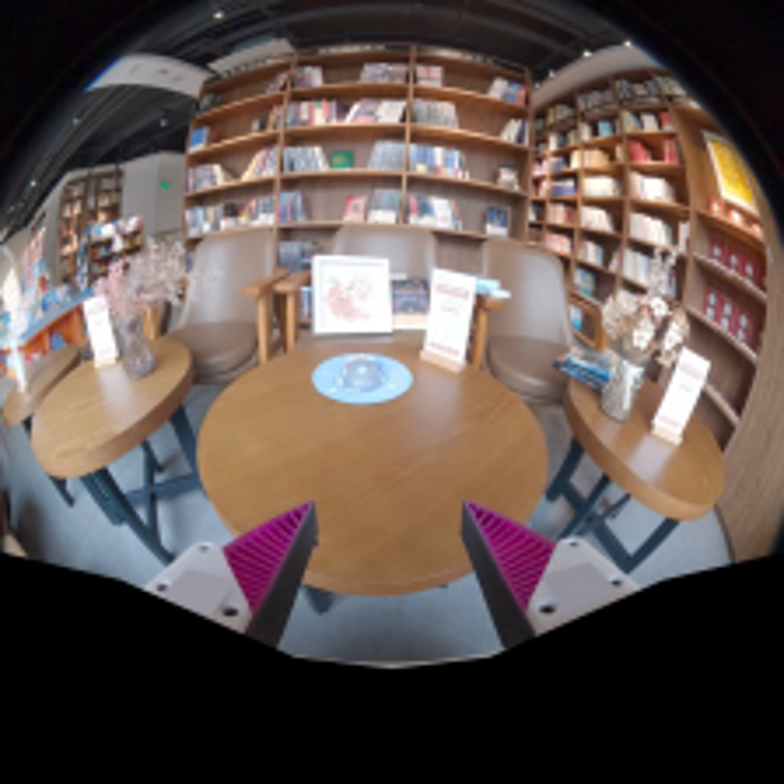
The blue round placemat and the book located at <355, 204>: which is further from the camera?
the book
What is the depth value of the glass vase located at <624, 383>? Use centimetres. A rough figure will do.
51 centimetres
